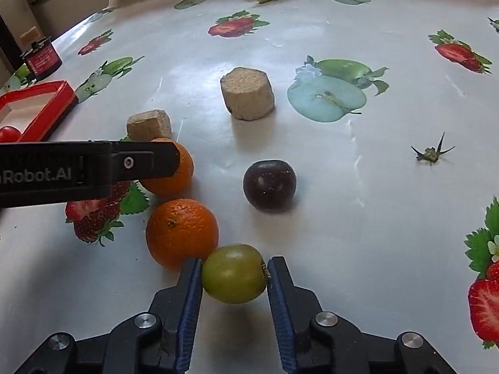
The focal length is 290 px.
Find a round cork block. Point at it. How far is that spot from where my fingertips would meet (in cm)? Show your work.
Where the fingertips would meet: pixel (235, 270), depth ~ 12.9 cm
Round cork block: pixel (248, 93), depth ~ 18.3 cm
Forward = object depth - fingertip depth = 18.3 - 12.9 = 5.4 cm
Right of the fingertips ~ 0.9 cm
Down from the fingertips ~ -10.0 cm
Distance = sqrt(forward**2 + right**2 + down**2) = sqrt(5.4**2 + 0.9**2 + (-10.0)**2) = 11.4 cm
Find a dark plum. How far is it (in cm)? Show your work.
Pixel: (269, 185)
Edge pixels: (242, 186), (296, 186)
Apparent size = 296 - 242 = 54 px
Real size ~ 2.8 cm
Distance = focal length * real size / apparent size = 290 * 2.8 / 54 = 15.0 cm
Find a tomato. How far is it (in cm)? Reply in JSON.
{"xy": [6, 134], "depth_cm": 24.2}
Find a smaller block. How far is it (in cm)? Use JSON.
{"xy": [149, 123], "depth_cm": 19.4}
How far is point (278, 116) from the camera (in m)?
0.200
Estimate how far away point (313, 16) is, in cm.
29.7
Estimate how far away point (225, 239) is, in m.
0.153
